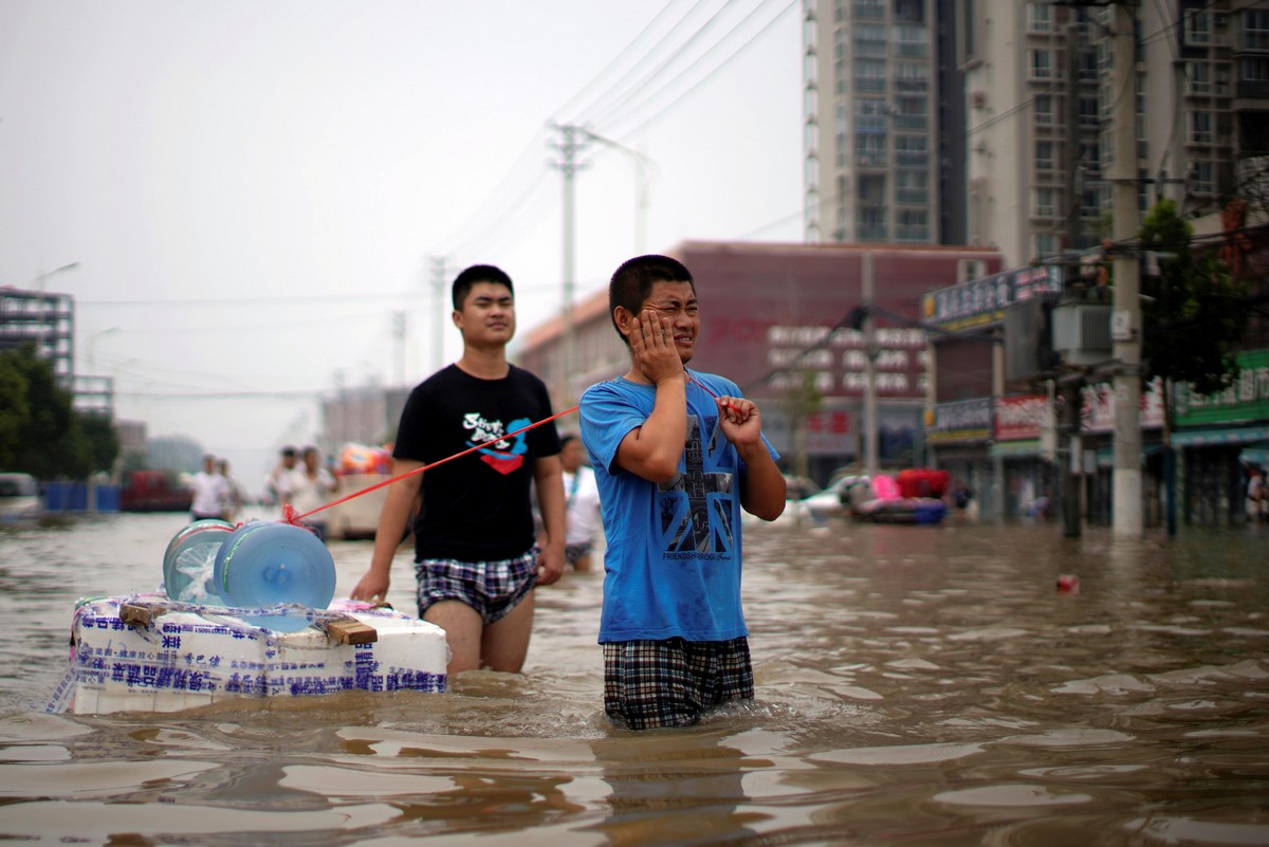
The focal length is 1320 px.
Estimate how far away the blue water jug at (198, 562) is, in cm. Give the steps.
Edge pixels: (199, 520), (199, 604)
Physical size ≈ 35.4 cm
Apparent size = 604 - 520 = 84 px
Depth = focal length · physical size / apparent size = 1320 · 35.4 / 84 = 556.3 cm
